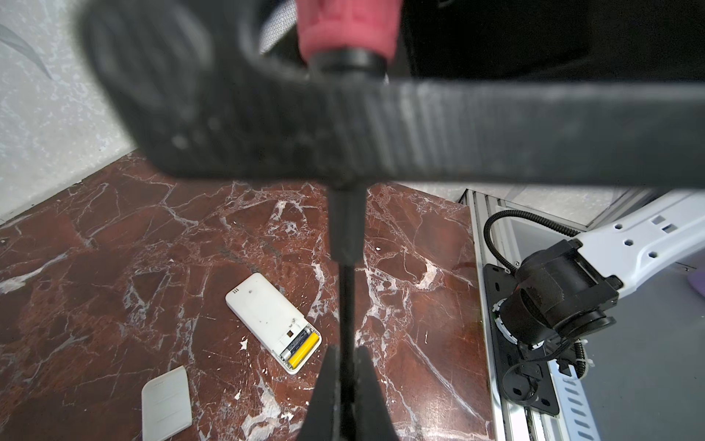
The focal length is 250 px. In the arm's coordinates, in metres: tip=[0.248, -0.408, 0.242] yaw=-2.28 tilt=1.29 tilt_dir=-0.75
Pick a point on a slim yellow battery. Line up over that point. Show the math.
Slim yellow battery: at (309, 343)
Spot straight below the gripper: (349, 362)
Gap right in the image ≈ -0.018 m
Gap up in the image ≈ 0.092 m
Image right, in the arm's axes = (cos(yaw), sin(yaw)) = (cos(-2.28), sin(-2.28)) = (-0.651, -0.759)
Image up, in the arm's axes = (-sin(yaw), cos(yaw)) = (0.759, -0.651)
Move = gap right × image right + gap up × image up = -0.018 × (-0.651, -0.759) + 0.092 × (0.759, -0.651) = (0.082, -0.046) m
New position = tip + move = (0.248, -0.408) + (0.082, -0.046) = (0.330, -0.454) m
Distance to move = √(0.082² + (-0.046)²) = 0.094 m
Lined up already (within 0.02 m)? 0.094 ≥ 0.02, so no
